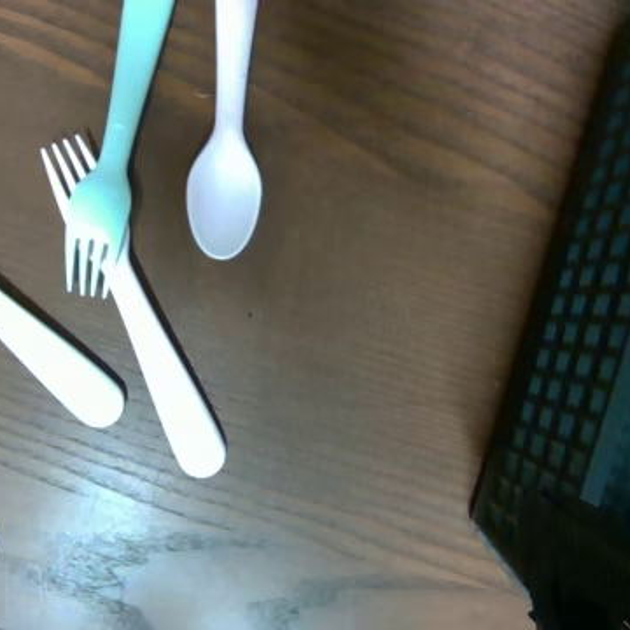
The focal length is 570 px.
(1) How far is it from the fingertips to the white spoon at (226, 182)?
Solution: approximately 182 millimeters
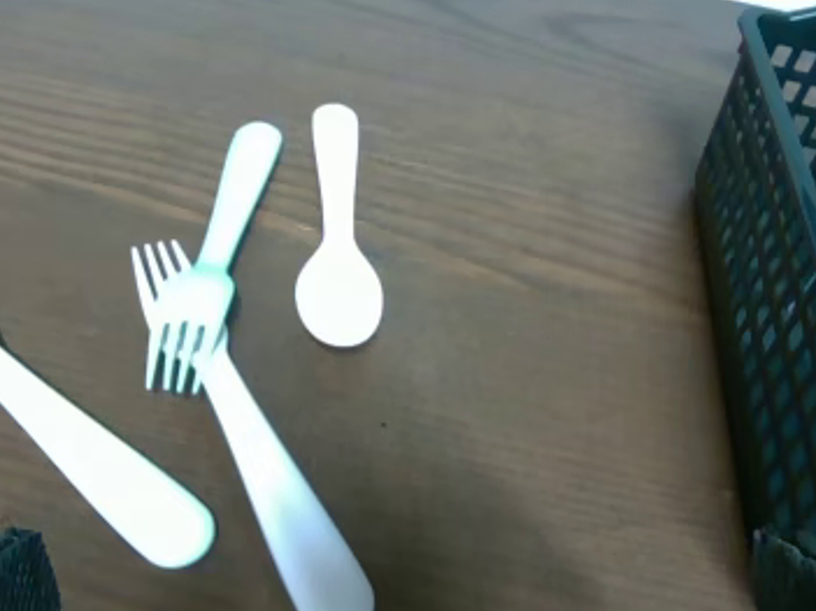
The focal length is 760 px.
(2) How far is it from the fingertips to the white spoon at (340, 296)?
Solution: approximately 202 millimeters
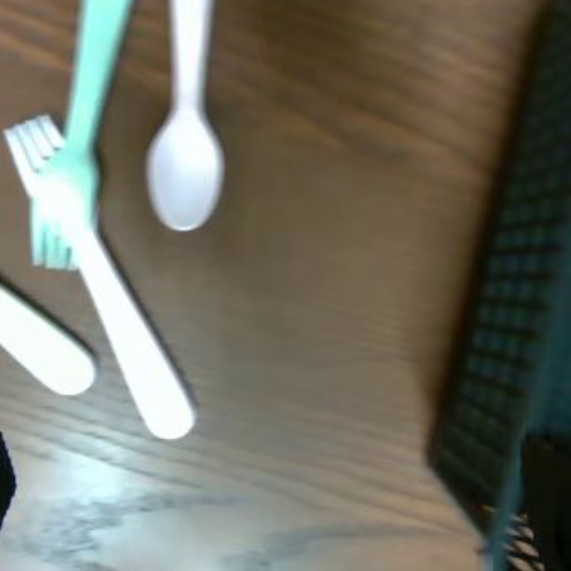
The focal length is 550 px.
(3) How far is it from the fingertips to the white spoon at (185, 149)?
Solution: approximately 189 millimeters
